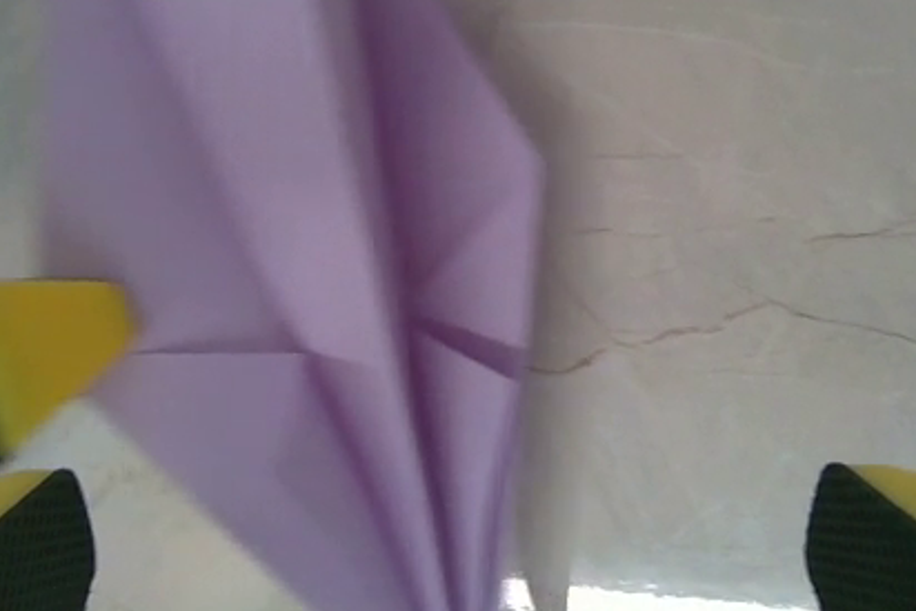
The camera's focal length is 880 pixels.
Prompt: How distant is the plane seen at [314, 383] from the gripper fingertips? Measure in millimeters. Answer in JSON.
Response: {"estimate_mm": 104}

